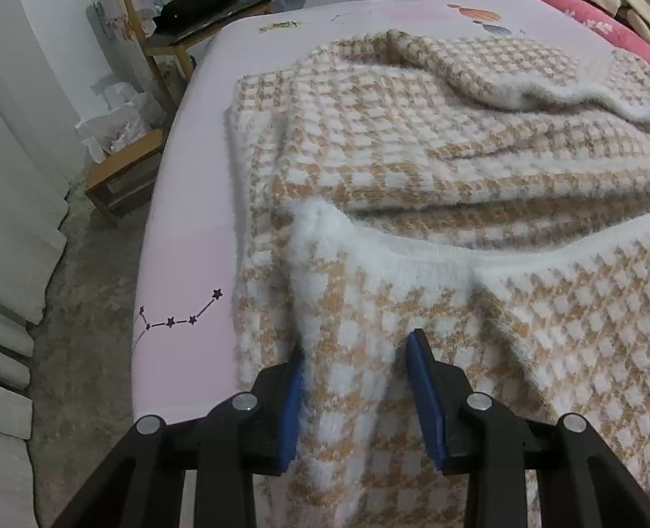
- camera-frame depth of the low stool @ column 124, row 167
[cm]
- about 77.0 centimeters
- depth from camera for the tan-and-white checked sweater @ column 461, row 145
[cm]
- about 13.9 centimeters
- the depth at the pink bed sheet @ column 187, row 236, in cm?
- about 17.7 centimeters
